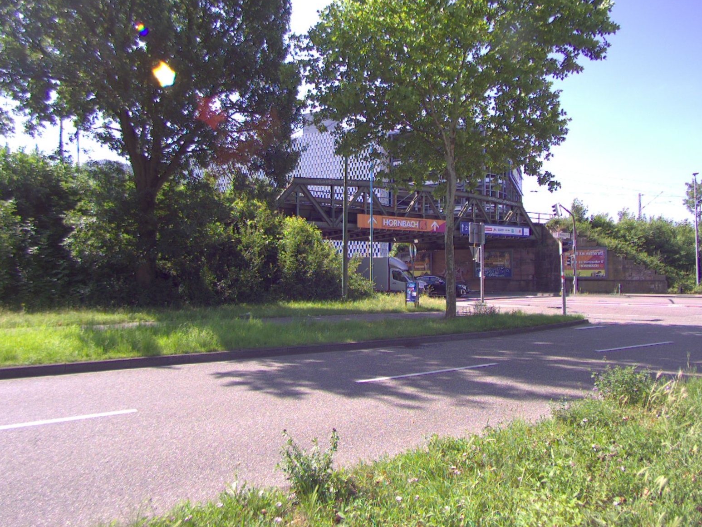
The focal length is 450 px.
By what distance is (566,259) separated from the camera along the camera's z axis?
4359 cm

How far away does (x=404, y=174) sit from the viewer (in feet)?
62.5

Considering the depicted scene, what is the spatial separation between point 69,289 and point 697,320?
23493 mm

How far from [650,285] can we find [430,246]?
20.4 metres

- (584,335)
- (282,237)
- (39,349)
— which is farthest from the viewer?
(282,237)

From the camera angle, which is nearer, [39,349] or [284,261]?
[39,349]

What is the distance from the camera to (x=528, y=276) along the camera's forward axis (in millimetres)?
45094

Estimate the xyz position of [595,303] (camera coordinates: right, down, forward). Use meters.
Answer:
(13.37, 2.11, 24.80)

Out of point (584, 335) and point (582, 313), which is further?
point (582, 313)

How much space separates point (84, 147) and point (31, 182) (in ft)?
13.1

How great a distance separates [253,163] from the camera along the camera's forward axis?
1952 cm

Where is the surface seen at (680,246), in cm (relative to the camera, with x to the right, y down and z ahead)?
(3097, -157, 4281)

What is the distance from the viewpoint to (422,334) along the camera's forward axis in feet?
37.0

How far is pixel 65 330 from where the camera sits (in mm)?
9721

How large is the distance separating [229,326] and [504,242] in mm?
41346

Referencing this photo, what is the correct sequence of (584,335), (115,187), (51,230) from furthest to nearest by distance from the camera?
(51,230), (115,187), (584,335)

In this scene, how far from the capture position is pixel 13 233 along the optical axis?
18.3 metres

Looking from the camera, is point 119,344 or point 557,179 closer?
point 119,344

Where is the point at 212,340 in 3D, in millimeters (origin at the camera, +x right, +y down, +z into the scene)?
(-2820, 1511, 8987)

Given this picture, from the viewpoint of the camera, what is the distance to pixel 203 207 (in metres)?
19.0

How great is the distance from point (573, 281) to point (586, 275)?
7.90 meters

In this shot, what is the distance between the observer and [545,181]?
1625 cm

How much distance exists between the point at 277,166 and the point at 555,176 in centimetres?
1059
